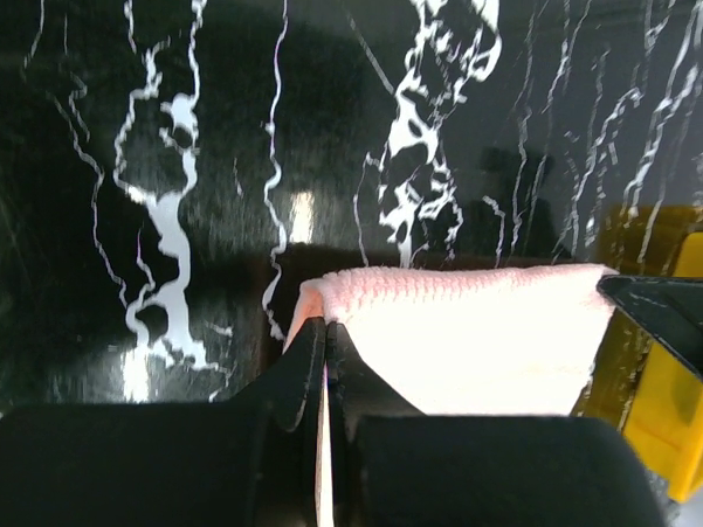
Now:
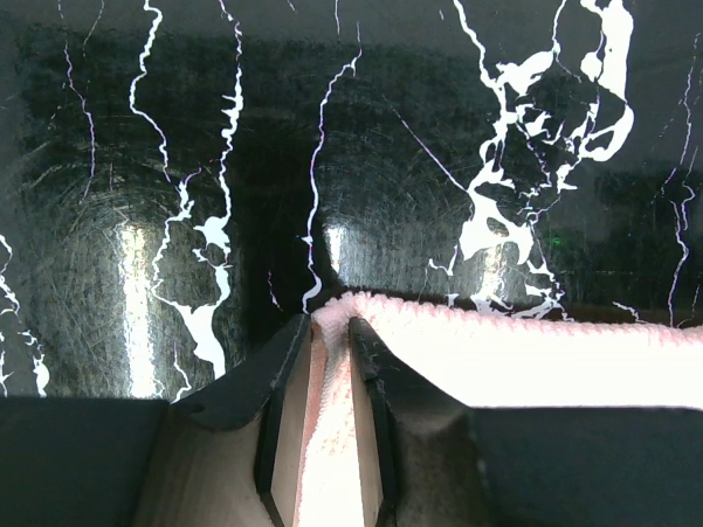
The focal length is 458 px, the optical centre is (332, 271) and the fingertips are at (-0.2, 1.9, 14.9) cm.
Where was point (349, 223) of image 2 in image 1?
[306, 114]
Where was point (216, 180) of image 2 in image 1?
[186, 56]
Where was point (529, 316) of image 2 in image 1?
[431, 209]
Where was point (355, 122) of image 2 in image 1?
[313, 13]
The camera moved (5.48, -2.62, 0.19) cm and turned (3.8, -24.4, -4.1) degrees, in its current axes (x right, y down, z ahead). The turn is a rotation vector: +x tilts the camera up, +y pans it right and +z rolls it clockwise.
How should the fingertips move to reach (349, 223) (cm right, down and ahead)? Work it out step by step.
In image 1: (306, 114)
Lens distortion: small
With the camera's turn undone = (306, 114) rotated by (-3.8, 24.4, 4.1) degrees = (519, 143)
Shift in x = 519 - 349 = 170 px
Pixels from centre = 519 - 332 = 187 px
Depth = (focal length · move right - pixels from centre · move ahead) / shift = (458 · 5.48 - 187 · 0.19) / 170 = (2509.84 - 35.53) / 170 = 2474.31 / 170 = 14.6 cm
Right of the camera = (x - centre x) · depth / focal length = (349 - 332) · 14.6 / 458 = 0.5 cm
Down from the camera = (y - centre y) · depth / focal length = (223 - 271) · 14.6 / 458 = -1.5 cm
From the fingertips = (right, down, depth) - fingertips = (0.5, -1.5, 14.6) - (-0.2, 1.9, 14.9) = (0.7, -3.4, -0.3) cm
If I closed now, would that point be between the fingertips? no
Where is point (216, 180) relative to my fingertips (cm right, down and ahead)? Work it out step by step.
In image 1: (186, 56)
Lens distortion: small
With the camera's turn undone = (186, 56) rotated by (-3.8, 24.4, 4.1) degrees = (401, 96)
Shift in x = 401 - 216 = 185 px
Pixels from centre = 401 - 332 = 69 px
Depth = (focal length · move right - pixels from centre · move ahead) / shift = (458 · 5.48 - 69 · 0.19) / 185 = (2509.84 - 13.11) / 185 = 2496.73 / 185 = 13.5 cm
Right of the camera = (x - centre x) · depth / focal length = (216 - 332) · 13.5 / 458 = -3.4 cm
Down from the camera = (y - centre y) · depth / focal length = (180 - 271) · 13.5 / 458 = -2.7 cm
From the fingertips = (right, down, depth) - fingertips = (-3.4, -2.7, 13.5) - (-0.2, 1.9, 14.9) = (-3.2, -4.6, -1.4) cm
If I closed now, would that point be between the fingertips? no
